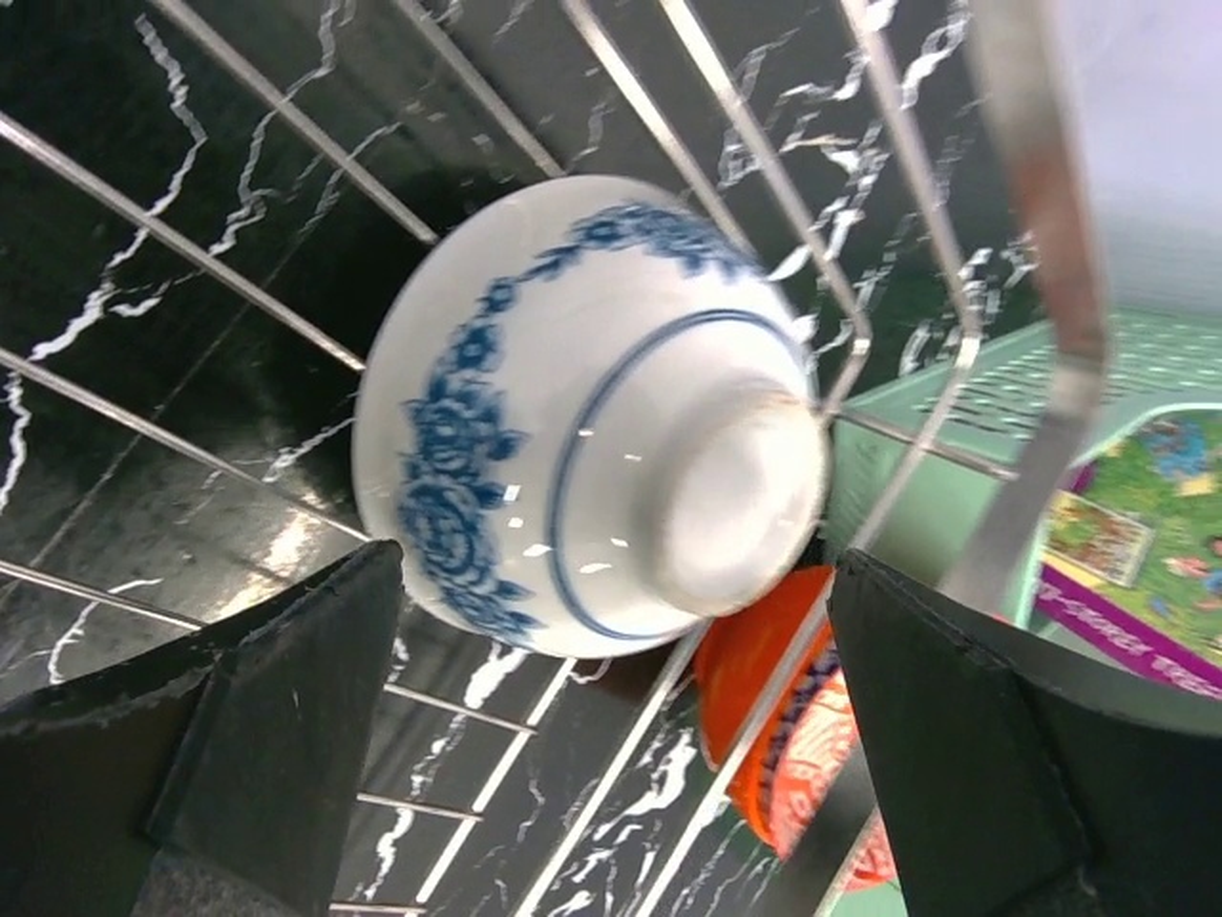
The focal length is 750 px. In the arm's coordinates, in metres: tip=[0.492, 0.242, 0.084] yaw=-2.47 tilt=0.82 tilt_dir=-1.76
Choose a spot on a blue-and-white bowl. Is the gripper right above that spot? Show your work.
Blue-and-white bowl: pixel (592, 447)
Where the gripper would land: (609, 564)
Offset right in the image ≈ -0.004 m
Offset up in the image ≈ 0.025 m
Image right, in the arm's axes = (cos(yaw), sin(yaw)) = (cos(-2.47), sin(-2.47)) = (-0.783, -0.622)
Image up, in the arm's axes = (-sin(yaw), cos(yaw)) = (0.622, -0.783)
Move = offset right * image right + offset up * image up = -0.004 * (-0.783, -0.622) + 0.025 * (0.622, -0.783) = (0.019, -0.017) m
Goal = tip + move = (0.492, 0.242) + (0.019, -0.017) = (0.511, 0.225) m
Distance to move = sqrt(0.019^2 + (-0.017)^2) = 0.025 m
Lined up (within 0.02 m)? 0.025 >= 0.02, so no
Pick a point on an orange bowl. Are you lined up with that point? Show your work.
Orange bowl: pixel (739, 650)
Where the gripper would land: (609, 564)
Offset right in the image ≈ 0.096 m
Offset up in the image ≈ -0.089 m
Image right, in the arm's axes = (cos(yaw), sin(yaw)) = (cos(-2.47), sin(-2.47)) = (-0.783, -0.622)
Image up, in the arm's axes = (-sin(yaw), cos(yaw)) = (0.622, -0.783)
Move = offset right * image right + offset up * image up = 0.096 * (-0.783, -0.622) + (-0.089) * (0.622, -0.783) = (-0.131, 0.010) m
Goal = tip + move = (0.492, 0.242) + (-0.131, 0.010) = (0.361, 0.252) m
Distance to move = sqrt((-0.131)^2 + 0.010^2) = 0.131 m
Lined up (within 0.02 m)? 0.131 >= 0.02, so no
